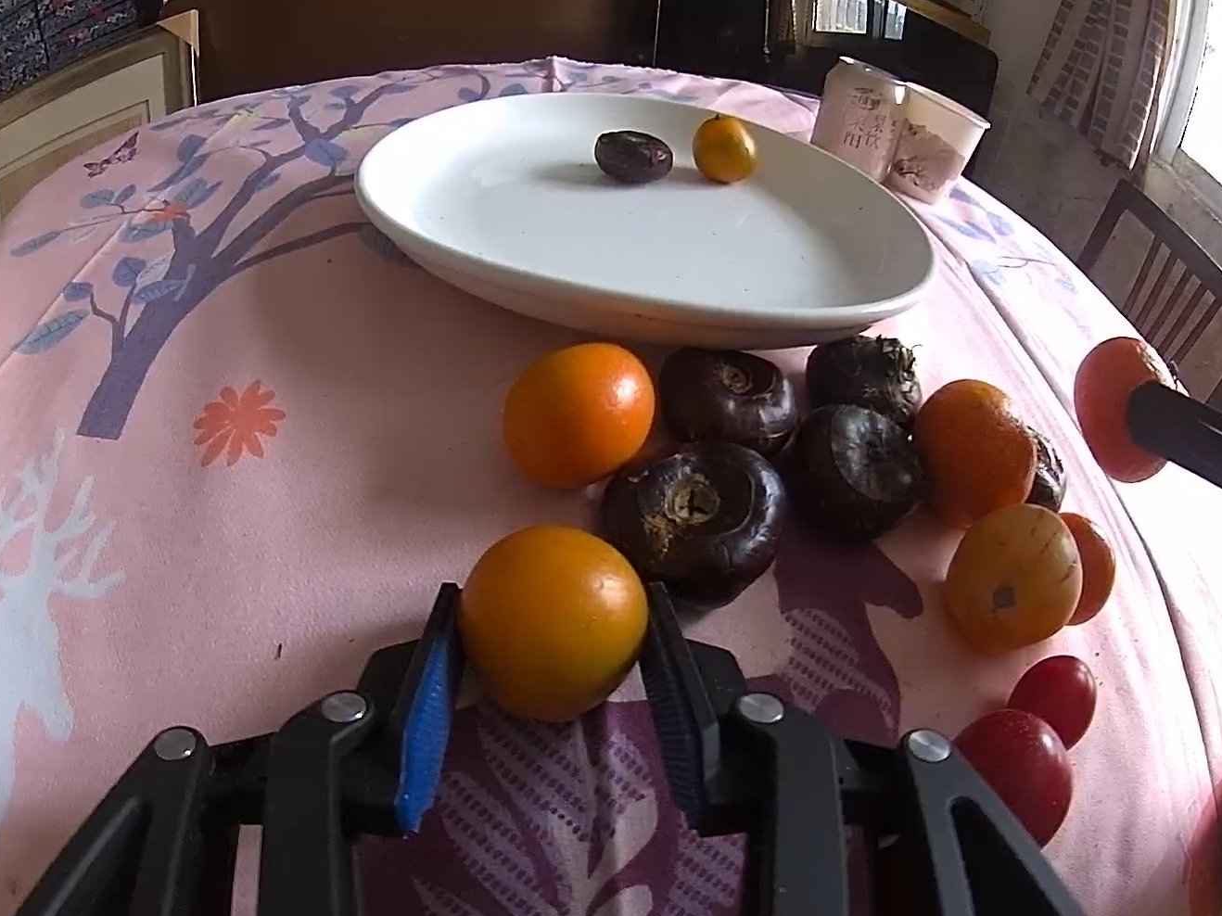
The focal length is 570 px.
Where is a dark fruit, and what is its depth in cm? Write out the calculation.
Position in the image: (698, 517)
Endpoints: (653, 461), (756, 577)
Apparent size = √((756 − 653)² + (577 − 461)²) = 155 px
Real size ≈ 3.7 cm
Depth = focal length × real size ÷ apparent size = 570 × 3.7 ÷ 155 = 13.6 cm
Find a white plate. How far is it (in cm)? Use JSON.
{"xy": [492, 196], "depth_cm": 24.6}
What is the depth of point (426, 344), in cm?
18.4
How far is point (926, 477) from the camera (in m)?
0.142
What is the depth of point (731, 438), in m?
0.147
